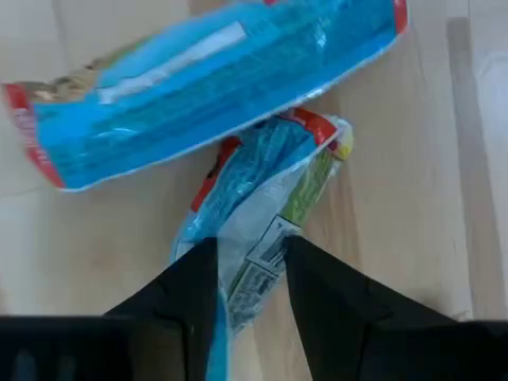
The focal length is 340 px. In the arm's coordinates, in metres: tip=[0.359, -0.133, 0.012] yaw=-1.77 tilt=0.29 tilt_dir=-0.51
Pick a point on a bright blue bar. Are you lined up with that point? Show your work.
Bright blue bar: pixel (198, 78)
Spot straight below the gripper: (254, 253)
Gap right in the image ≈ -0.018 m
Gap up in the image ≈ 0.052 m
Image right, in the arm's axes = (cos(yaw), sin(yaw)) = (cos(-1.77), sin(-1.77)) = (-0.198, -0.980)
Image up, in the arm's axes = (-sin(yaw), cos(yaw)) = (0.980, -0.198)
Move = gap right × image right + gap up × image up = -0.018 × (-0.198, -0.980) + 0.052 × (0.980, -0.198) = (0.055, 0.007) m
Goal = tip + move = (0.359, -0.133) + (0.055, 0.007) = (0.414, -0.126) m
Length of the move = √(0.055² + 0.007²) = 0.055 m
Lined up (within 0.02 m)? 0.055 ≥ 0.02, so no
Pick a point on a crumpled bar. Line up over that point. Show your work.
Crumpled bar: pixel (268, 206)
Spot straight below the gripper: (254, 253)
Gap right in the image ≈ 0.003 m
Gap up in the image ≈ 0.016 m
Image right, in the arm's axes = (cos(yaw), sin(yaw)) = (cos(-1.77), sin(-1.77)) = (-0.198, -0.980)
Image up, in the arm's axes = (-sin(yaw), cos(yaw)) = (0.980, -0.198)
Move = gap right × image right + gap up × image up = 0.003 × (-0.198, -0.980) + 0.016 × (0.980, -0.198) = (0.015, -0.006) m
Goal = tip + move = (0.359, -0.133) + (0.015, -0.006) = (0.374, -0.139) m
Length of the move = √(0.015² + (-0.006)²) = 0.016 m
Already lined up (within 0.02 m)? 0.016 < 0.02, so yes
